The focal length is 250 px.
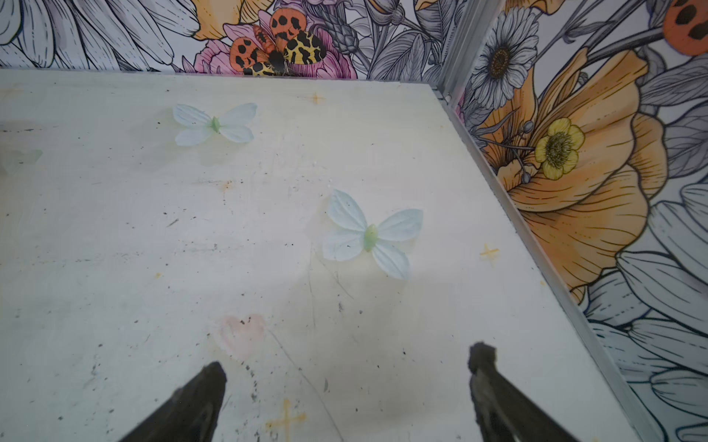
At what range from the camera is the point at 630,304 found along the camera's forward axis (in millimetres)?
240

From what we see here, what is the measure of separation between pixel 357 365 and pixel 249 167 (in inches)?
8.80

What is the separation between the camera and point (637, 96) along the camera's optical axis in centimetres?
22.4

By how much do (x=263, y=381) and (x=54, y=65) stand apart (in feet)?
1.761

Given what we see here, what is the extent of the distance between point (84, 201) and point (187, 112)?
0.153 m

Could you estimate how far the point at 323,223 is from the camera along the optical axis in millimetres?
251

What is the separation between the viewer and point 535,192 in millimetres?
329

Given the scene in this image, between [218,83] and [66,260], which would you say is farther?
[218,83]

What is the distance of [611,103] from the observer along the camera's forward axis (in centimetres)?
24.2

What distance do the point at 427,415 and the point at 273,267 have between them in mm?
159

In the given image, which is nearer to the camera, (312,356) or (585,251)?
(312,356)

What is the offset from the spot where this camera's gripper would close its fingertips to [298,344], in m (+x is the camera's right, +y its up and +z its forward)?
(-0.036, -0.030, 0.095)

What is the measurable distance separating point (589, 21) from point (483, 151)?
178 millimetres

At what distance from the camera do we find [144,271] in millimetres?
206

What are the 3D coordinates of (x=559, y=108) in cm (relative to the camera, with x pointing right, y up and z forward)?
(25.0, 13.7, 29.0)

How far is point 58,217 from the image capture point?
223mm

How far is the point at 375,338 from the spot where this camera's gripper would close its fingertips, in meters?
0.110

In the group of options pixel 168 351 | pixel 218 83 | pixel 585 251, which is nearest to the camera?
pixel 168 351

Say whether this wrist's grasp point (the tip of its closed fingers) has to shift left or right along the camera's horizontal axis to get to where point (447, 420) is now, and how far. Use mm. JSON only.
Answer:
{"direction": "right", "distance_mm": 71}

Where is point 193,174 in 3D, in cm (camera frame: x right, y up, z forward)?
(-16.6, 5.8, 26.7)

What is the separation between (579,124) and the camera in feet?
0.889

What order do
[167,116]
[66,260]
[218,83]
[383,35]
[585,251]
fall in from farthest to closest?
[383,35], [218,83], [167,116], [585,251], [66,260]

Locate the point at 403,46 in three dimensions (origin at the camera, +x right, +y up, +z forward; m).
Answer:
(0.096, 0.296, 0.420)

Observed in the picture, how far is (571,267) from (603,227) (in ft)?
0.184

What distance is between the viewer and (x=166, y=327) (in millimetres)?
186

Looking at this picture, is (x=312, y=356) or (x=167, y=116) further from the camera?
(x=167, y=116)

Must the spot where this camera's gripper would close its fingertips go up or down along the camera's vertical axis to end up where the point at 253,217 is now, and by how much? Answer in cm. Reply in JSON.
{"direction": "up", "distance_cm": 6.3}
